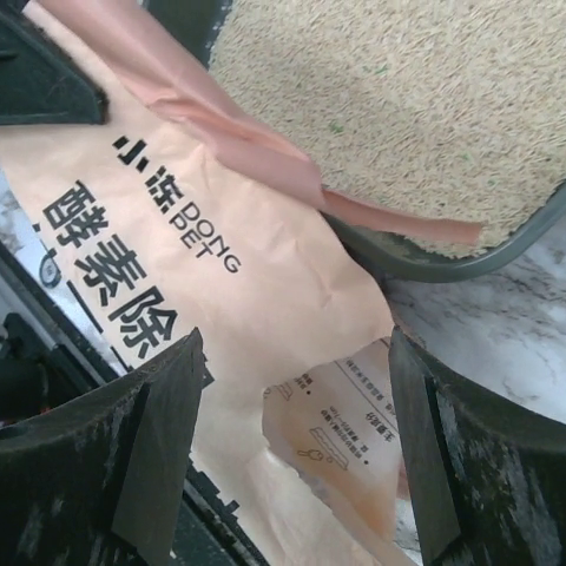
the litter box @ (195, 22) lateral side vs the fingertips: left
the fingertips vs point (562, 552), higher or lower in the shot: higher
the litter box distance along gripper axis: 34.0 centimeters
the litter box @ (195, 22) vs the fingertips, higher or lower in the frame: higher
